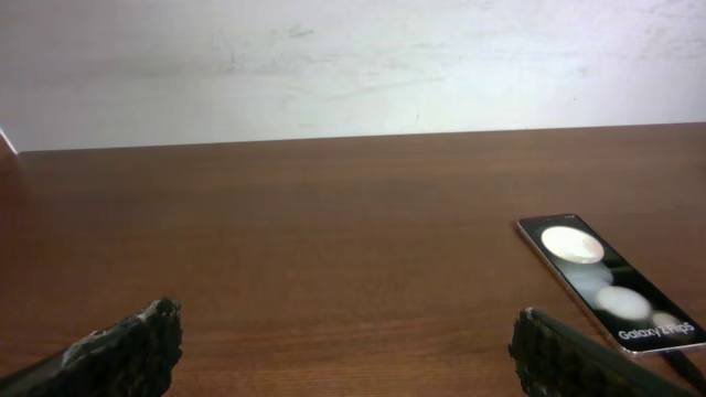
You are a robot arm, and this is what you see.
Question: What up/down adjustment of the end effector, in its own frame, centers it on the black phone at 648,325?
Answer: 13.9 centimeters down

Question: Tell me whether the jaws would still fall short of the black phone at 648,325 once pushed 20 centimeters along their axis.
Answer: no

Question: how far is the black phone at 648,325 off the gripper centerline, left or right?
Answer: 23.1 centimeters right

